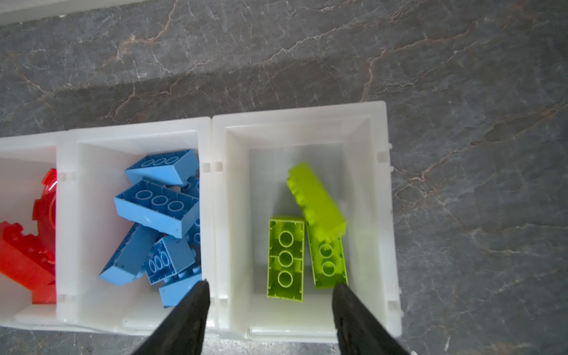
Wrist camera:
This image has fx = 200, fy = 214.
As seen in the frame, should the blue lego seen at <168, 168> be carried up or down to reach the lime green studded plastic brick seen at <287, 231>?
down
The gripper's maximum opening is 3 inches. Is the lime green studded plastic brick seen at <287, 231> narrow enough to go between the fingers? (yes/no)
yes
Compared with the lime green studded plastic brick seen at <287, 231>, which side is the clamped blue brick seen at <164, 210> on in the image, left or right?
left
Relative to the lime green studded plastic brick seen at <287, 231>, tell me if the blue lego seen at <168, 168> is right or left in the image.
left
